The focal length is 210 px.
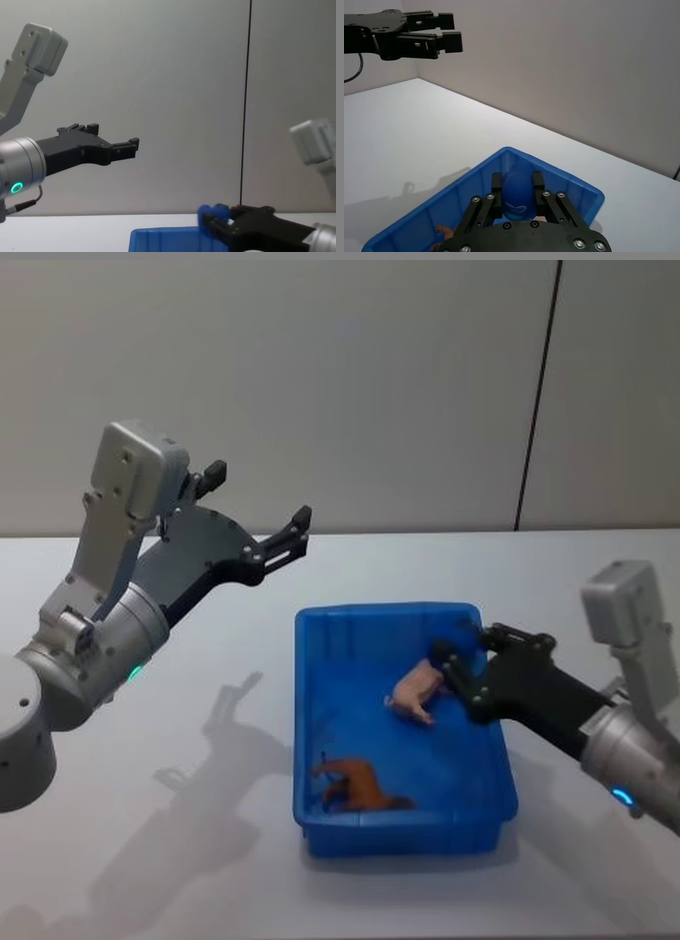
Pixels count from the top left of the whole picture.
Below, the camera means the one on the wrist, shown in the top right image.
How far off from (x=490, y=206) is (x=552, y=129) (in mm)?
424

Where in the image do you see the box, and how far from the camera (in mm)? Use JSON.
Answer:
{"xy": [449, 197], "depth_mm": 283}

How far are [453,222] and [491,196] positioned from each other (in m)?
0.190

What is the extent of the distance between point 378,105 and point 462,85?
27.9 cm

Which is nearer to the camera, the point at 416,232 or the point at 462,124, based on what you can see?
the point at 416,232

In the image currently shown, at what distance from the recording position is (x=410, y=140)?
51.7 cm

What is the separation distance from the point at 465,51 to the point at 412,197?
0.451 m

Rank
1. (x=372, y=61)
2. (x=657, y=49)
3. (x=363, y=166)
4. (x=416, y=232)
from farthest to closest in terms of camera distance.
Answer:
(x=372, y=61)
(x=363, y=166)
(x=657, y=49)
(x=416, y=232)

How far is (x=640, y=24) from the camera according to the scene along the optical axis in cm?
34.3

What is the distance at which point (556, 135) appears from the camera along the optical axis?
52.2cm

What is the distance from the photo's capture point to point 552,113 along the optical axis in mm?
527

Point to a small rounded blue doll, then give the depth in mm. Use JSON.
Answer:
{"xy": [518, 198], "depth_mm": 153}

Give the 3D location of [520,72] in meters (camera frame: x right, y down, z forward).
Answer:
(0.025, -0.140, 0.539)

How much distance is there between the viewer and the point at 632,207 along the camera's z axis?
34.1cm

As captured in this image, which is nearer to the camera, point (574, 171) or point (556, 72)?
point (574, 171)

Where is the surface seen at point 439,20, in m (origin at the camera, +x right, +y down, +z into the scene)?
(-0.090, -0.133, 0.257)

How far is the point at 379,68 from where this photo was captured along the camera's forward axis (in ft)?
2.573

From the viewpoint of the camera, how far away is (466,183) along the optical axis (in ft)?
0.989

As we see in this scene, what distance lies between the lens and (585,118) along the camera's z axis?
474 mm
